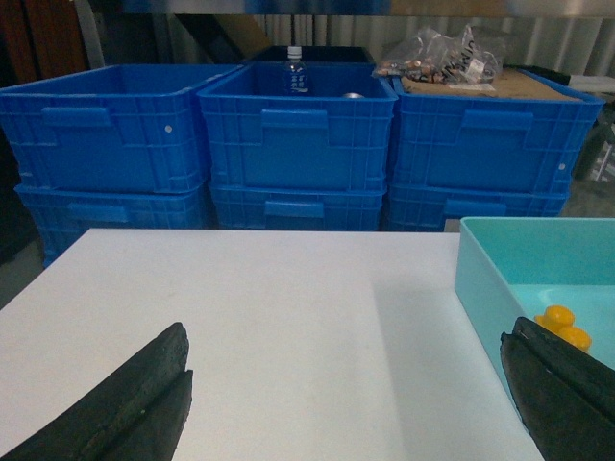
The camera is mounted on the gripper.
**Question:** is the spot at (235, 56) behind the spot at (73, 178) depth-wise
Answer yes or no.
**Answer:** yes

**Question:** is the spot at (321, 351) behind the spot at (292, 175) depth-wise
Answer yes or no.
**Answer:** no

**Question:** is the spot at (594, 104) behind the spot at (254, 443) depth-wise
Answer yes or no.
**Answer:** yes

